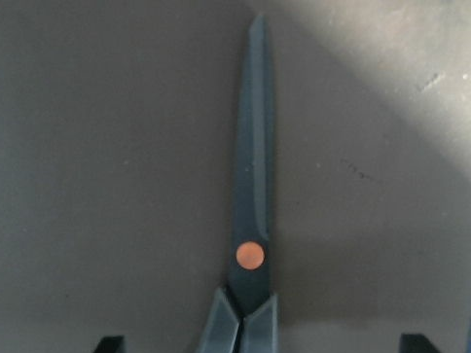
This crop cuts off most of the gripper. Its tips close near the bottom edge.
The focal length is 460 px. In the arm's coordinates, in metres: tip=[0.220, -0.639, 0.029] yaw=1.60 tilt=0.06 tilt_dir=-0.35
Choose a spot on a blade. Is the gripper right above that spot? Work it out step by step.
Blade: at (248, 284)
Spot straight below the gripper: (261, 332)
Offset right in the picture ≈ -0.005 m
Offset up in the picture ≈ 0.017 m
Picture right, in the arm's axes = (cos(yaw), sin(yaw)) = (cos(1.60), sin(1.60)) = (-0.029, 1.000)
Picture up, in the arm's axes = (-sin(yaw), cos(yaw)) = (-1.000, -0.029)
Move = offset right * picture right + offset up * picture up = -0.005 * (-0.029, 1.000) + 0.017 * (-1.000, -0.029) = (-0.017, -0.005) m
New position = tip + move = (0.220, -0.639) + (-0.017, -0.005) = (0.203, -0.644) m
Length of the move = sqrt((-0.017)^2 + (-0.005)^2) = 0.018 m
Lined up (within 0.02 m)? 0.018 < 0.02, so yes
